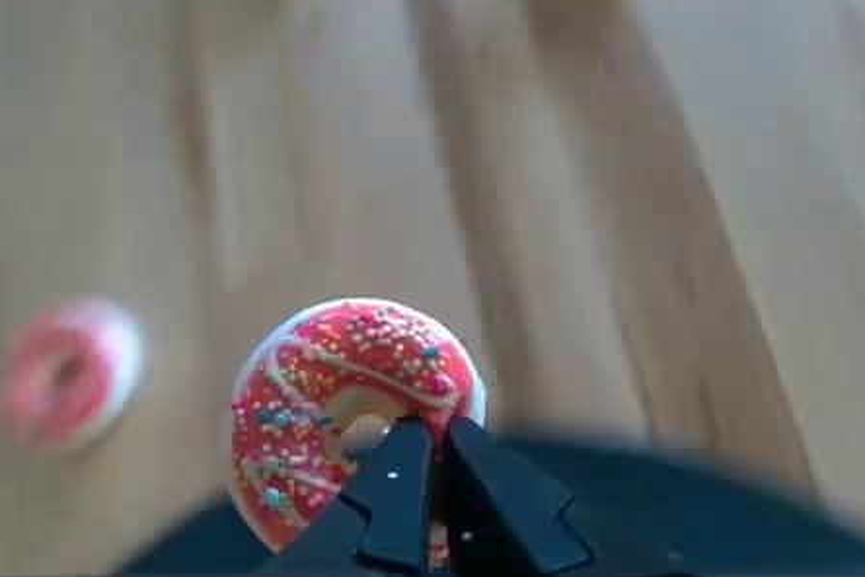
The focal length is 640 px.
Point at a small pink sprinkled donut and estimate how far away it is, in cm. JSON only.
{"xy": [75, 357], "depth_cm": 21.2}
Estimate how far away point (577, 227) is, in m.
0.212
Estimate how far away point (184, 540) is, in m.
0.204
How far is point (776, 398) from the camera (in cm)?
18.8
